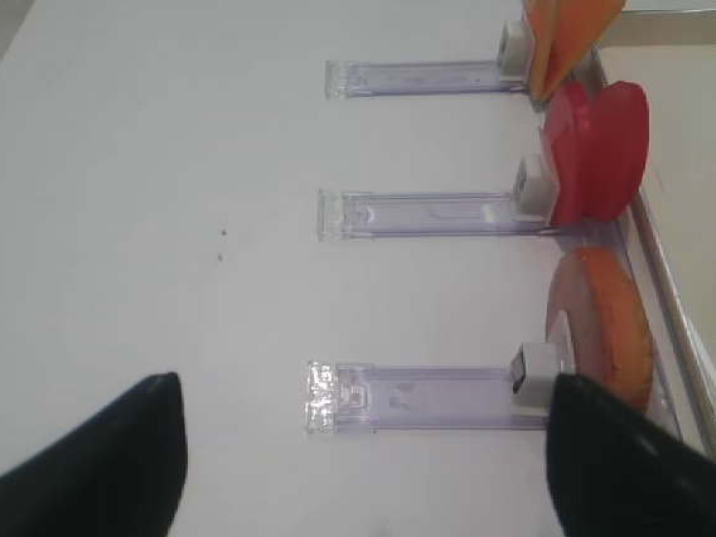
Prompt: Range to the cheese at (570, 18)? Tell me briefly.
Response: The cheese at (570, 18) is at a depth of 414 mm.

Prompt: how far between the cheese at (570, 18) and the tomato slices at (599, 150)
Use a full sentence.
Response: The tomato slices at (599, 150) lie at a distance from the cheese at (570, 18) of about 129 mm.

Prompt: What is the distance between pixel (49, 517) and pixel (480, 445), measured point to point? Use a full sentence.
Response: Measured in 3D, the distance from pixel (49, 517) to pixel (480, 445) is 269 mm.

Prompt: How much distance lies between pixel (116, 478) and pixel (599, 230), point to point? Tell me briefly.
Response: distance from pixel (116, 478) to pixel (599, 230) is roughly 353 mm

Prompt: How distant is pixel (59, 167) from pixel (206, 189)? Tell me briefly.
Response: Pixel (206, 189) and pixel (59, 167) are 113 mm apart.

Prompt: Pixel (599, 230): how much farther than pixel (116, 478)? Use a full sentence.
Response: Subtracting the depth of pixel (116, 478) from that of pixel (599, 230) gives 294 mm.

